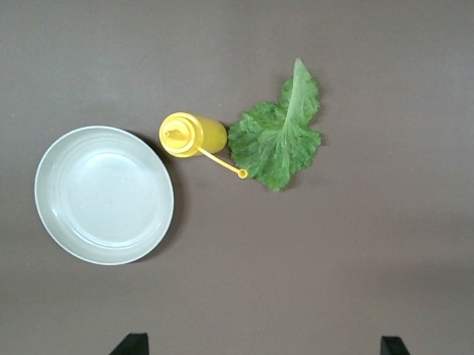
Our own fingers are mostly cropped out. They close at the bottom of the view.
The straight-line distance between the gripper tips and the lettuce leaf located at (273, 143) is 0.40 metres.
